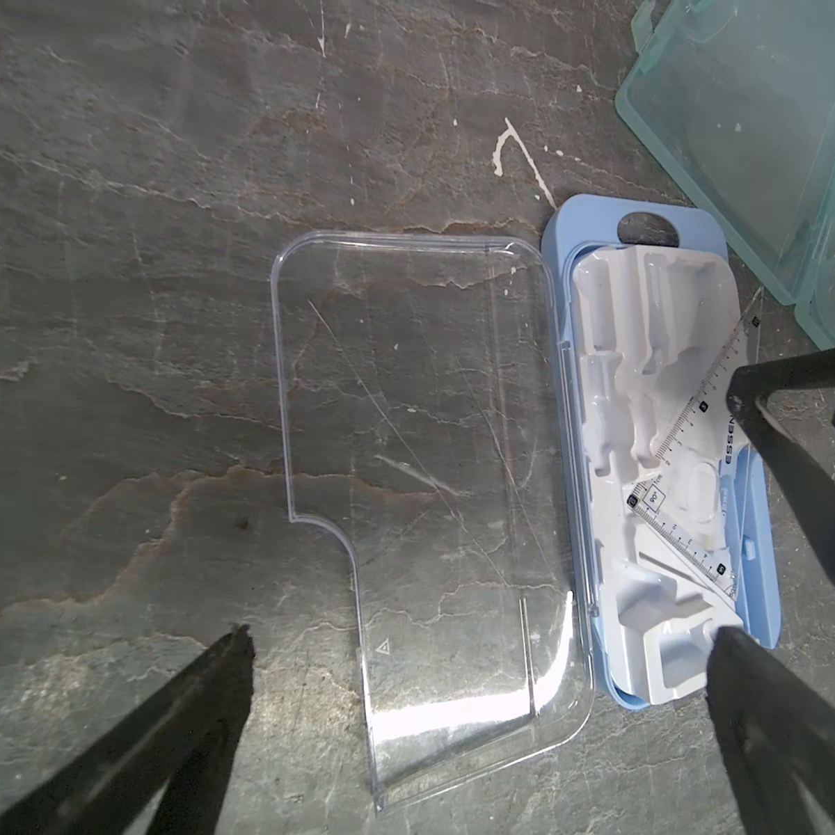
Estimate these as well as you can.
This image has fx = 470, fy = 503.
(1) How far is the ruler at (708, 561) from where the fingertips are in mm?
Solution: About 152 millimeters.
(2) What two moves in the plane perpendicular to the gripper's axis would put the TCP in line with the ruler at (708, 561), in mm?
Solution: 101 millimeters right; 66 millimeters down.
